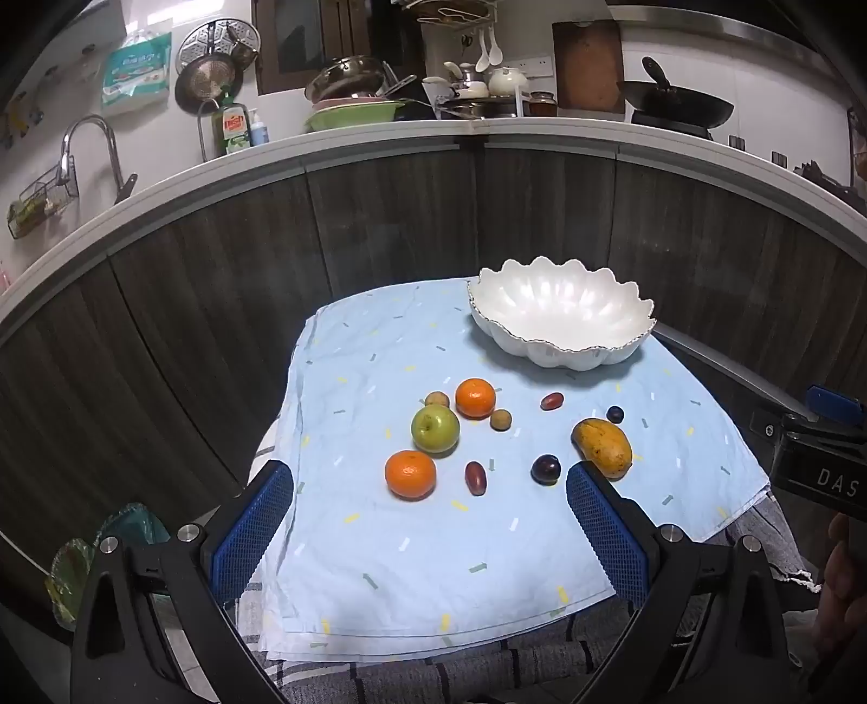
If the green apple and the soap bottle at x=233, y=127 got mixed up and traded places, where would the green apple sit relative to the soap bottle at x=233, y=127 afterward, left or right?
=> left
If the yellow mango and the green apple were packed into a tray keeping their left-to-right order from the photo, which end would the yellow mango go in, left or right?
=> right
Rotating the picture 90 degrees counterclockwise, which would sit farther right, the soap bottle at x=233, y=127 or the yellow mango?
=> the yellow mango
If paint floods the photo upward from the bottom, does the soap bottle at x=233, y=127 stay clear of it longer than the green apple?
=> yes
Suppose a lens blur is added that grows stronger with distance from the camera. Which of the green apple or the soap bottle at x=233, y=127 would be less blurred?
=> the green apple
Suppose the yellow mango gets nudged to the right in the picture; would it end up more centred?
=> no
